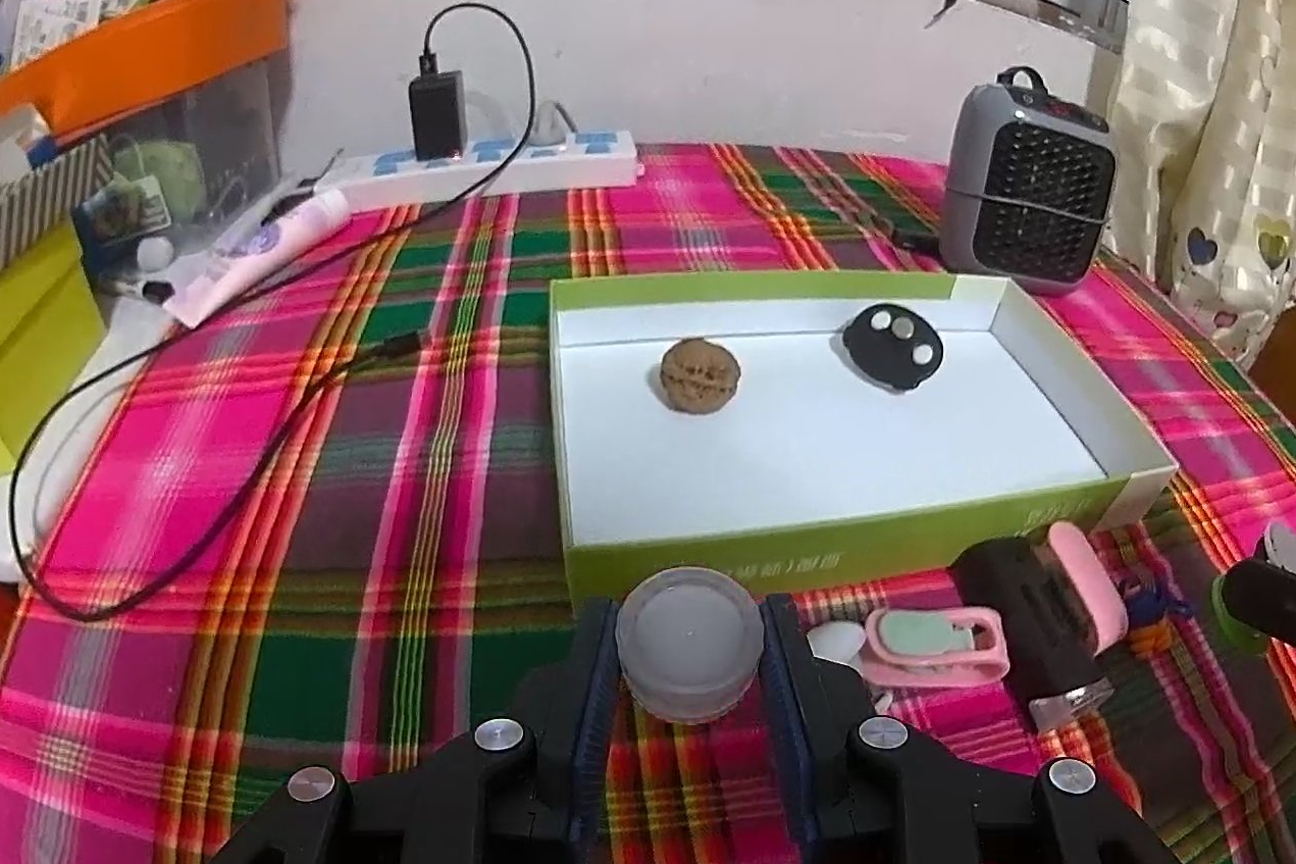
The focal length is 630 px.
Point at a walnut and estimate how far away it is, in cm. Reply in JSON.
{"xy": [695, 374], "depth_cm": 23.8}
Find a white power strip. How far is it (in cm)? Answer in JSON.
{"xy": [593, 158], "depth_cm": 42.1}
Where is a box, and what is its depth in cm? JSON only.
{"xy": [815, 480], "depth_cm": 23.1}
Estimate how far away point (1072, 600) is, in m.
0.172
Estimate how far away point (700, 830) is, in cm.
14.1
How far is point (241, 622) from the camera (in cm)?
16.8
